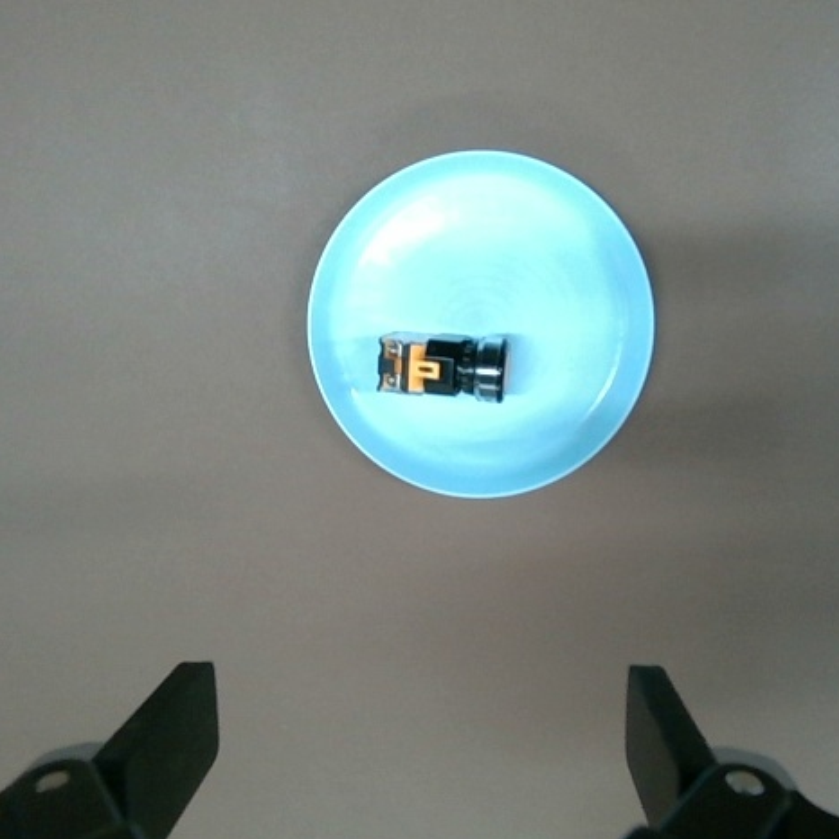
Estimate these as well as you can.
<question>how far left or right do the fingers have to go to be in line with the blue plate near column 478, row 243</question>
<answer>1.7 centimetres to the right.</answer>
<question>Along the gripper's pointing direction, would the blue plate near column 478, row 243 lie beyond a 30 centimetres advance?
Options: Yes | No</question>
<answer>No</answer>
